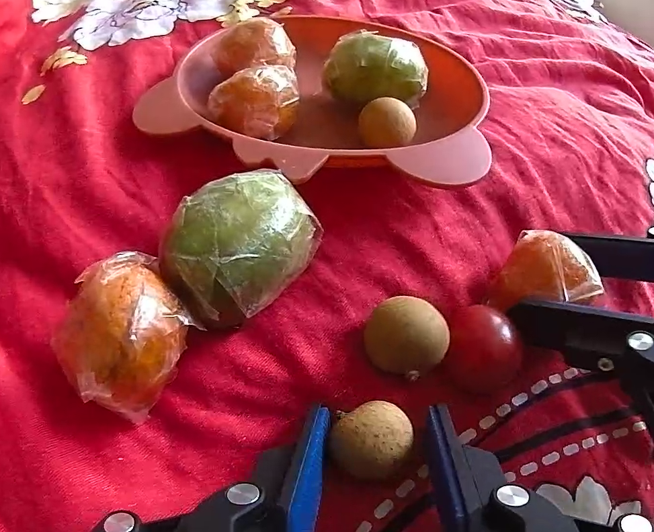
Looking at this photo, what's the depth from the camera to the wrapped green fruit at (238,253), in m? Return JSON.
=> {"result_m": 0.117}
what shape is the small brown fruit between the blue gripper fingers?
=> round, like a ball
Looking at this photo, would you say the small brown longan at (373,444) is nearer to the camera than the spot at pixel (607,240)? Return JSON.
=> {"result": true}
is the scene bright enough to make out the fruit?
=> yes, it's well lit
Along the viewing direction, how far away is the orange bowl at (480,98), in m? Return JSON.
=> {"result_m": 0.183}
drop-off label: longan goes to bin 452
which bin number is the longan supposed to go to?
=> bin 452
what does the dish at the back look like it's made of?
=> plastic, by the look of it
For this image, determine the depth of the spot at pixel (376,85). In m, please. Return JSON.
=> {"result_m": 0.181}
